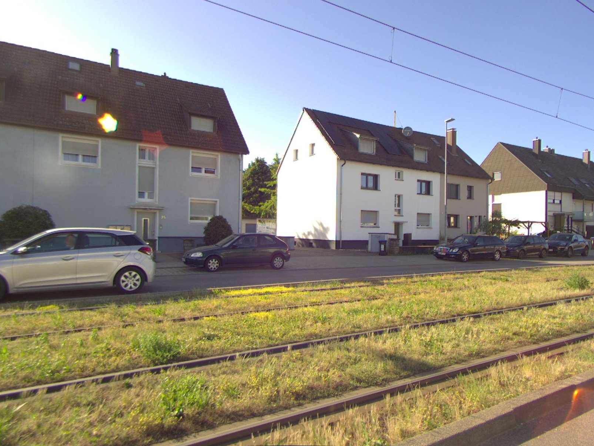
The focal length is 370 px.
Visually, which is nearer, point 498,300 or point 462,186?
point 498,300

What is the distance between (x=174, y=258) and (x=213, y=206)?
14.7m

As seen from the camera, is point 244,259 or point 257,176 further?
point 257,176

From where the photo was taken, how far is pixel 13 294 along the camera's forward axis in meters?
7.23

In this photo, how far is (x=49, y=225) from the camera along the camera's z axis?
15.9 m

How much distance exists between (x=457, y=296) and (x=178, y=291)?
644 cm

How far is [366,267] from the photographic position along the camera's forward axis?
16.1m

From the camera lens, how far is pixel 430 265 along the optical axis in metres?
17.1

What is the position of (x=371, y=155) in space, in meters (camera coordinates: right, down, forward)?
(6.05, -5.24, 29.75)

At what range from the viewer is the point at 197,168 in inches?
1059

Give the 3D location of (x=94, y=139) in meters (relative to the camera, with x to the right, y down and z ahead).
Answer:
(-10.84, -4.26, 19.42)

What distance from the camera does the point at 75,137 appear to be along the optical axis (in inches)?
748

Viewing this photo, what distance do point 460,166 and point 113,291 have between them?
34337mm

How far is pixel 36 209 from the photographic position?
1576 centimetres

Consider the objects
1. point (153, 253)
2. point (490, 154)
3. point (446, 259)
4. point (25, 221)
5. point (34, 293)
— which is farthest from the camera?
point (490, 154)

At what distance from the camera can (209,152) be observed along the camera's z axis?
74.3 feet

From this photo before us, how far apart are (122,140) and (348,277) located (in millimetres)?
15361

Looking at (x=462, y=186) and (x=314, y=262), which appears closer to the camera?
(x=314, y=262)

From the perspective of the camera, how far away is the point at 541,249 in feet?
80.2

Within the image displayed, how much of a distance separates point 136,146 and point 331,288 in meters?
16.2

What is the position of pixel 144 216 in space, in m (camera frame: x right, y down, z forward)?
(-8.81, -0.35, 21.07)

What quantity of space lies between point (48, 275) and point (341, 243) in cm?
2212

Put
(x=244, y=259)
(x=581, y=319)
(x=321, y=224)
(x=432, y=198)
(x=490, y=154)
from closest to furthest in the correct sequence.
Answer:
(x=581, y=319), (x=244, y=259), (x=321, y=224), (x=432, y=198), (x=490, y=154)
